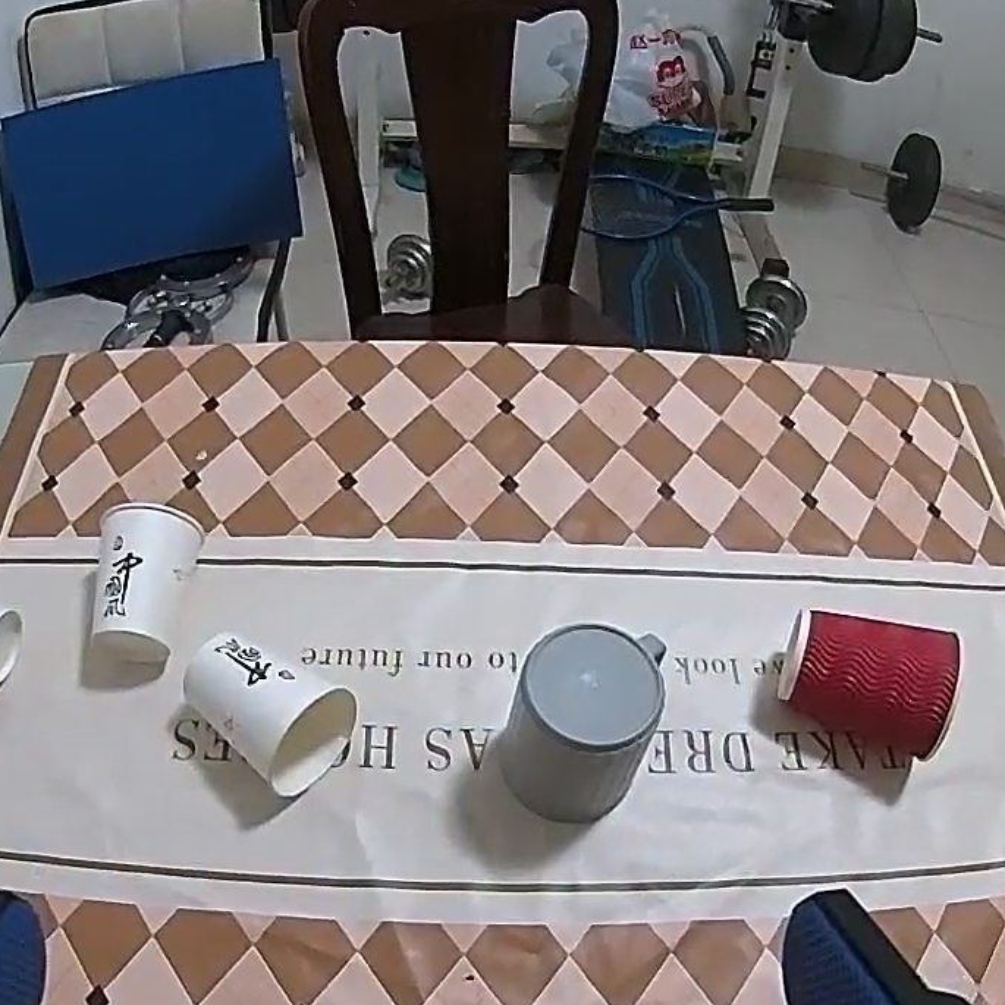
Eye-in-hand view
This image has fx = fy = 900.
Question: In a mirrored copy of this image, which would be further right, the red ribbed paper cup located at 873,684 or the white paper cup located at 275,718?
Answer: the white paper cup

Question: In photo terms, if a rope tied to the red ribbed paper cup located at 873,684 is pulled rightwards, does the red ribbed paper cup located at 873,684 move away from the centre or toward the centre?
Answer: away from the centre

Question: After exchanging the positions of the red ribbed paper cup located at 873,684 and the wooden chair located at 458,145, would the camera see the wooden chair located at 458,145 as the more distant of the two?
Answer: no

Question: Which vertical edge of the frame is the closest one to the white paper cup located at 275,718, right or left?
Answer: left

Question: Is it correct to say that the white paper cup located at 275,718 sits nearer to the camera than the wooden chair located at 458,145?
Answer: yes

